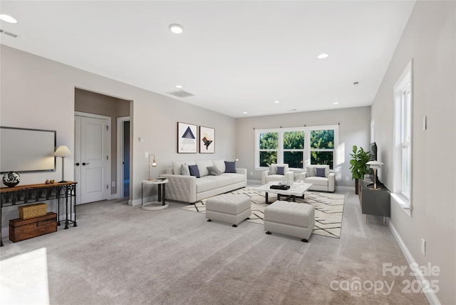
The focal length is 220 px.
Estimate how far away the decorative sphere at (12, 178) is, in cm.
301.5
